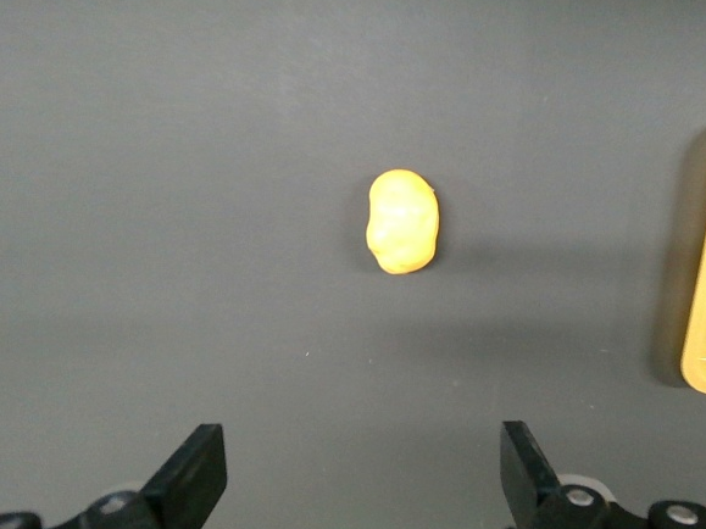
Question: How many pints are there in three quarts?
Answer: Six pints

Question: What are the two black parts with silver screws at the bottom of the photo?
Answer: Gripper fingers

Question: how far to strafe and how far to raise or lower to aim at the potato at pixel 401,222
Give it in inches. No need to be exact.
Answer: 1 inch to the right, 3 inches up.

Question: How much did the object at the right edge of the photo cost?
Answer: I can't tell its price from the photo.

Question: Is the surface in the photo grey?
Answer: Yes, the surface is grey.

Question: How far ahead along the tool axis is the potato at pixel 401,222 from the TCP in inches? No need to be exact.
Answer: 10 inches.

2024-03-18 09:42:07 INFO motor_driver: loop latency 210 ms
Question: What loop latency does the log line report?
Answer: The log line reports a loop latency of 210 ms.

